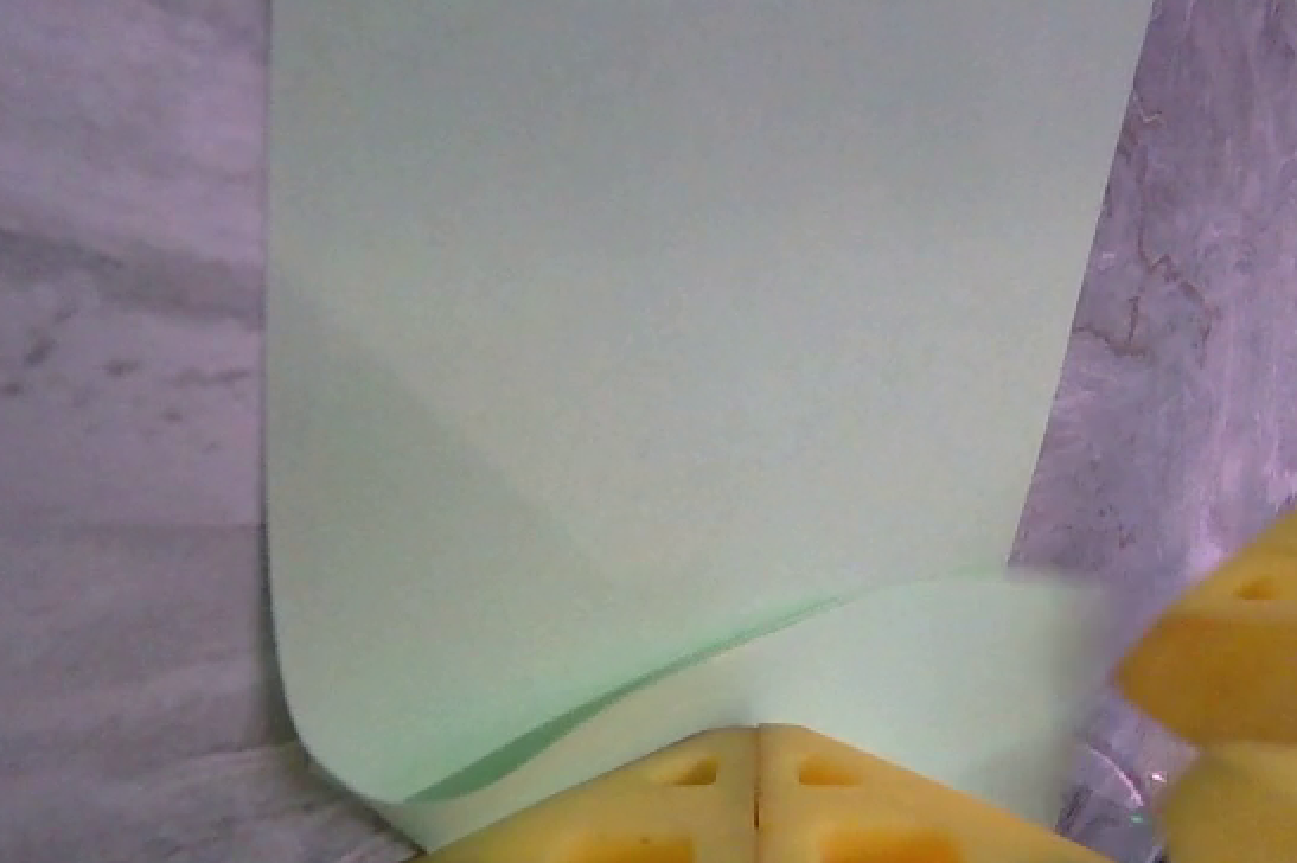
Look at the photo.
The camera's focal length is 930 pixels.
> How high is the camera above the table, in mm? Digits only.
51
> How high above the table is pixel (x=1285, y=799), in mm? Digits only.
45
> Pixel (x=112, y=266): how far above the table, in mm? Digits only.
0
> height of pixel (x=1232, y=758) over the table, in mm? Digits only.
39
